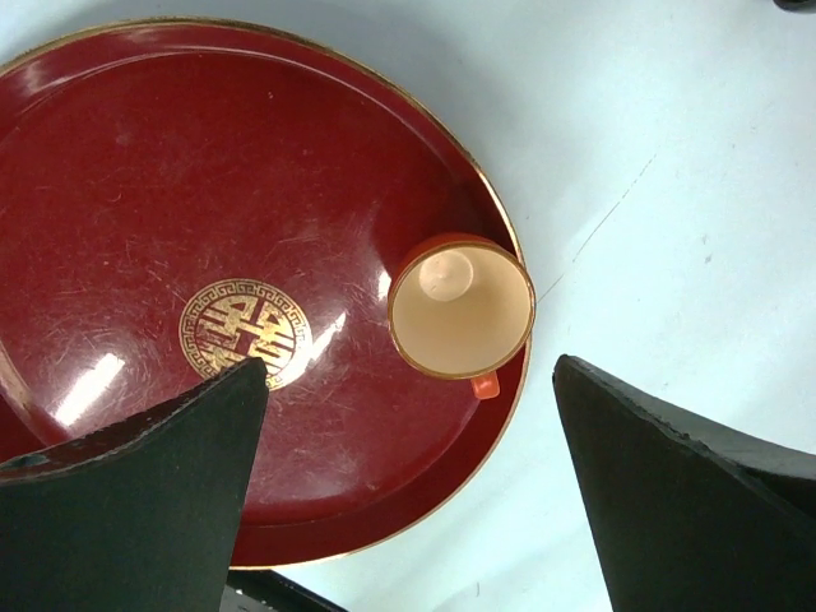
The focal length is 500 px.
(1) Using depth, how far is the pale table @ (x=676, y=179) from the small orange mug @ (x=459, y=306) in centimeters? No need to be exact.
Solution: 14
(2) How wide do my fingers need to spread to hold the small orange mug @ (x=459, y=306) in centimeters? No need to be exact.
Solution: 6
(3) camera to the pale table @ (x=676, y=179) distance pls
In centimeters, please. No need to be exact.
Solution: 26
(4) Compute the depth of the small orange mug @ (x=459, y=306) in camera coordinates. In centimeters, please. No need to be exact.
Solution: 22
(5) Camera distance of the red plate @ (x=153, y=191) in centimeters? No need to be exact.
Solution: 24
